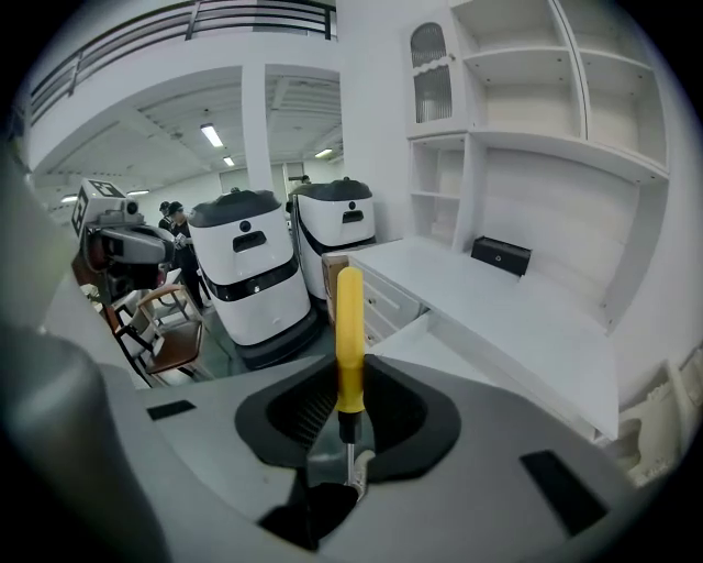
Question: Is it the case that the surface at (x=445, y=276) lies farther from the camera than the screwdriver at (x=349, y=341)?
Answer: yes

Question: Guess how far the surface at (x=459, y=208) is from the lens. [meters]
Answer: 0.556

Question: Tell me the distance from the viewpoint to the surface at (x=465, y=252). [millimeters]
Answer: 684

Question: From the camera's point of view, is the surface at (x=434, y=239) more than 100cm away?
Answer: no

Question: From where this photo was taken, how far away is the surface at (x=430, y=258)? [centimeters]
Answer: 62.9

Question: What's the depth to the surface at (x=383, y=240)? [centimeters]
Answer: 135.3

